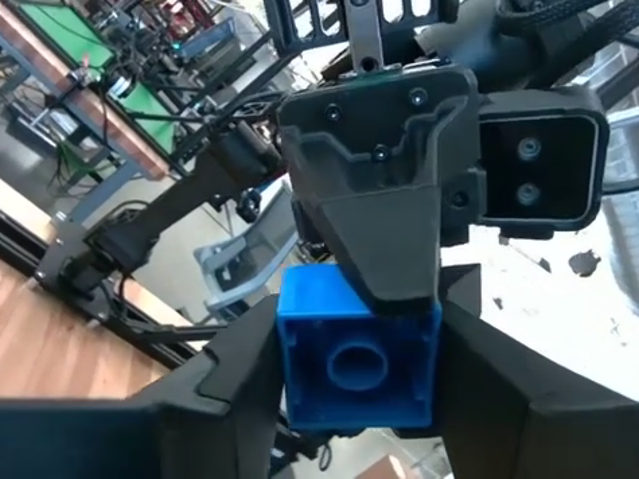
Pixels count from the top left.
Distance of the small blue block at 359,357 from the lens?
0.098 m

